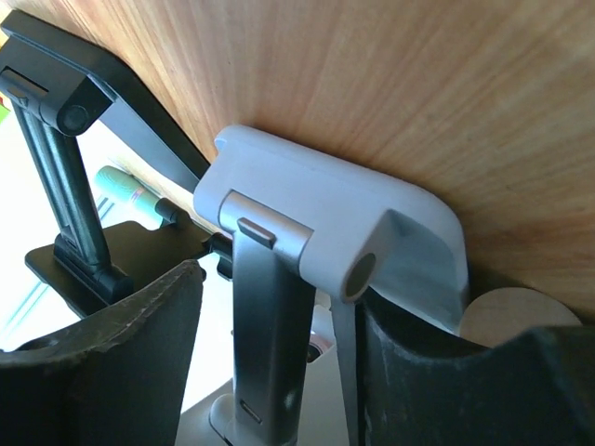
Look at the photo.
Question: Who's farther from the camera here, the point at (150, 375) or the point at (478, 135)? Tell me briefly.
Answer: The more distant is the point at (150, 375).

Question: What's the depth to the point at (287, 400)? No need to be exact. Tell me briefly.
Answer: Roughly 11cm.

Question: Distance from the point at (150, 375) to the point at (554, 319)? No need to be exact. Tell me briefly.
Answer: 9cm or so.

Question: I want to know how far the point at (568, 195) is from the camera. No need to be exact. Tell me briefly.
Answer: It's roughly 5cm from the lens.

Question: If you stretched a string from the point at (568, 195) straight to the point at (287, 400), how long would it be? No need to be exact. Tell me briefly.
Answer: Straight line: 9cm.

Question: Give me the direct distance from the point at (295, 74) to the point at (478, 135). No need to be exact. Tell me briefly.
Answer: About 3cm.

